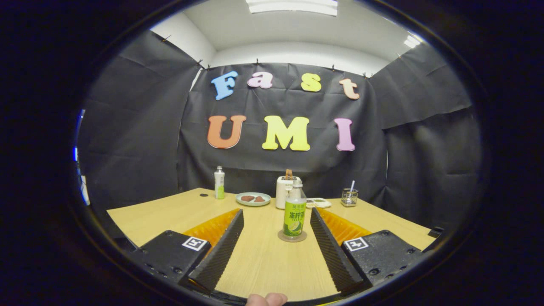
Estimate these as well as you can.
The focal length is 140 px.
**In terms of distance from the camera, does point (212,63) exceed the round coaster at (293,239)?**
yes

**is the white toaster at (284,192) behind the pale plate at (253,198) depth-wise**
no

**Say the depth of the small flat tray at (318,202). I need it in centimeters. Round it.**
64

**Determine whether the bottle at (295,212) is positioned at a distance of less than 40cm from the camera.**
yes

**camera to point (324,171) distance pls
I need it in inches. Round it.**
36

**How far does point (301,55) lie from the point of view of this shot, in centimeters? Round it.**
104

